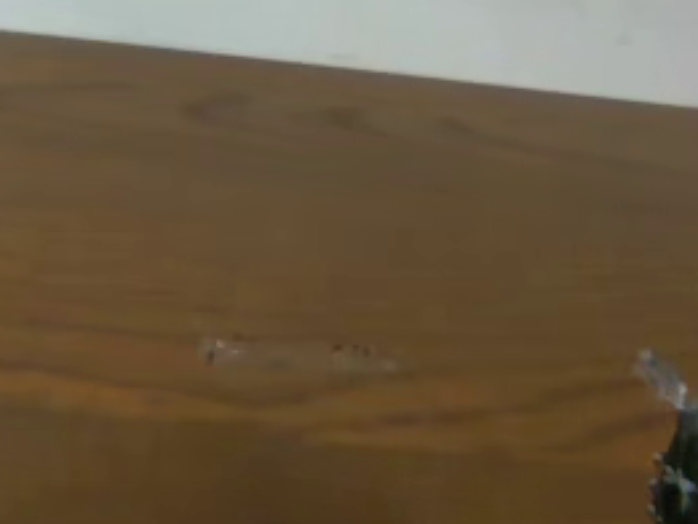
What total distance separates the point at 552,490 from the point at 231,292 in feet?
0.50

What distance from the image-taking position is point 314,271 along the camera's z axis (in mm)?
419

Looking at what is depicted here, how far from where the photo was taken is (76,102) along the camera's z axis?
0.51 meters

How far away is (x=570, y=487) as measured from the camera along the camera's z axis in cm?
34.5

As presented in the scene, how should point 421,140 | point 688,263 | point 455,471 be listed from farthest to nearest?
point 421,140, point 688,263, point 455,471

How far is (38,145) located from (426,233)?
0.22 m

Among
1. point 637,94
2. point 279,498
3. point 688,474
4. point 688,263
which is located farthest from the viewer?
point 637,94

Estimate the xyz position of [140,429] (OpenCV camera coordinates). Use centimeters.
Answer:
(-7.7, 6.1, 31.8)

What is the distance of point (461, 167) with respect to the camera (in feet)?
1.76

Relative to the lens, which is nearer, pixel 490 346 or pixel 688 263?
pixel 490 346

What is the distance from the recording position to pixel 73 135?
47.7 centimetres

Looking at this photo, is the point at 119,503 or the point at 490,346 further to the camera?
the point at 490,346

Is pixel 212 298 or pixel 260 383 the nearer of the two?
pixel 260 383

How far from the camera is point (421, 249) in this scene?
45.3 cm

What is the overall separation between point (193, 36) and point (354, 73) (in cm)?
11.8

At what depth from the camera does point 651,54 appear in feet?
2.12

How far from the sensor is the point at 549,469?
350mm

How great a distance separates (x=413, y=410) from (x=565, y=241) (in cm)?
17.1

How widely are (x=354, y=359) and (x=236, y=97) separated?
0.798 ft

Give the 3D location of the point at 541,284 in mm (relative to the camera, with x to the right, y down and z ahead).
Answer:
(92, 10, 450)

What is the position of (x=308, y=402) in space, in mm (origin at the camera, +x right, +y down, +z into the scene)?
(-17, 55, 349)

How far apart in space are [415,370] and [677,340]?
0.444 ft

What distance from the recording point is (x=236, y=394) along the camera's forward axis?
0.34m
